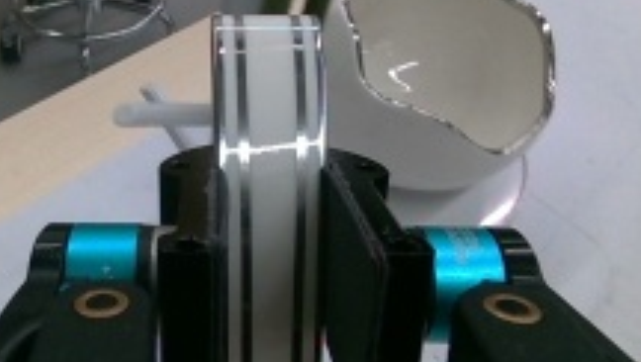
| viewer distance to the bowl at [449, 84] (cm) | 41 |
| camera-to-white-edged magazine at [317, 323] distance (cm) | Not in frame. |
| depth reading for pixel [550, 54] (cm) | 36 |
